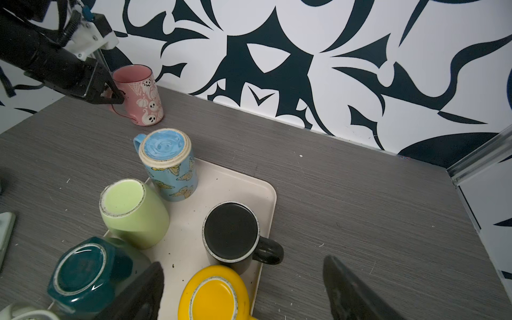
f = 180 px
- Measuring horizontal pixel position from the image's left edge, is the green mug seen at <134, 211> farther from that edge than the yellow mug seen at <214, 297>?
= no
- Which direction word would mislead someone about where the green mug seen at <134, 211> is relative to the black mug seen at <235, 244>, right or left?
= right
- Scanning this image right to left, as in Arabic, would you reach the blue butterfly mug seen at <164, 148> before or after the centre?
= after
